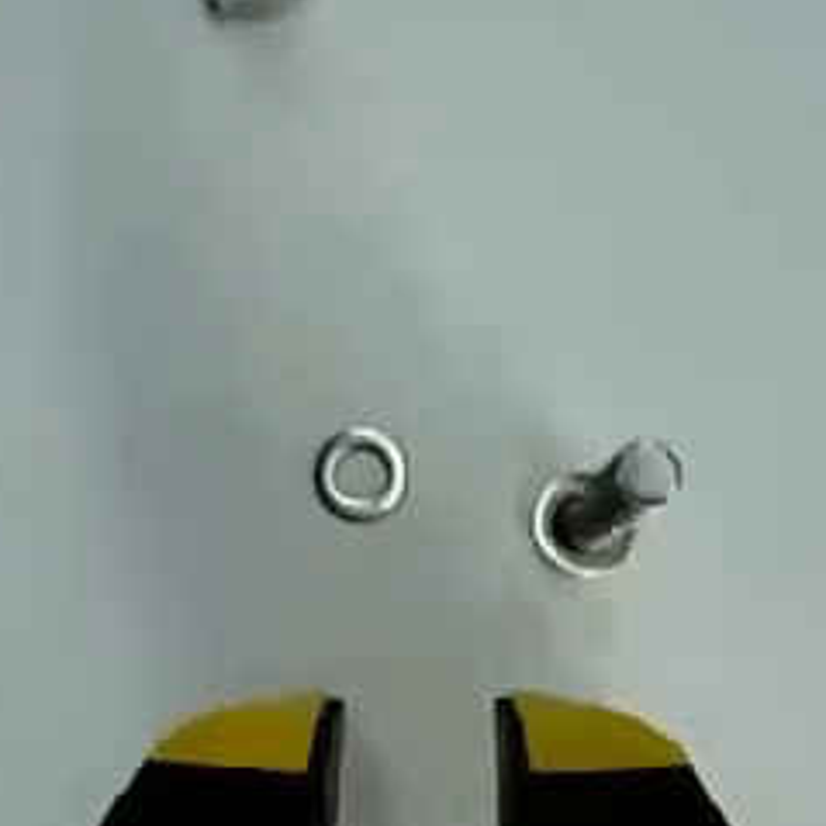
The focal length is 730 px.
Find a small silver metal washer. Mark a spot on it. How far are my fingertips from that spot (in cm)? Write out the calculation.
Where the fingertips would meet: pixel (452, 674), depth: about 12.8 cm
Small silver metal washer: pixel (361, 440), depth: about 15.1 cm
Forward = object depth - fingertip depth = 15.1 - 12.8 = 2.3 cm
Right of the fingertips: about -1.8 cm
Down from the fingertips: about -4.2 cm
Total distance = sqrt(forward^2 + right^2 + down^2) = sqrt(2.3^2 + (-1.8)^2 + (-4.2)^2) = 5.1 cm
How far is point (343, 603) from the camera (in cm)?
14.1
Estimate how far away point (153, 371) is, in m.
0.162
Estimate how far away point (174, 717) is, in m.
0.136
